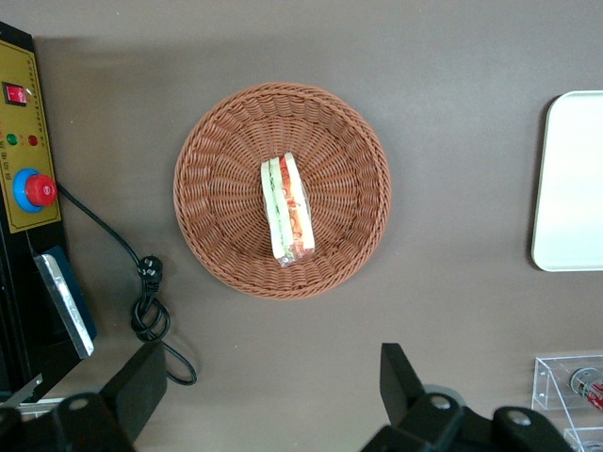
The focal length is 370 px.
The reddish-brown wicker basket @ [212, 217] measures 11.5 in across.
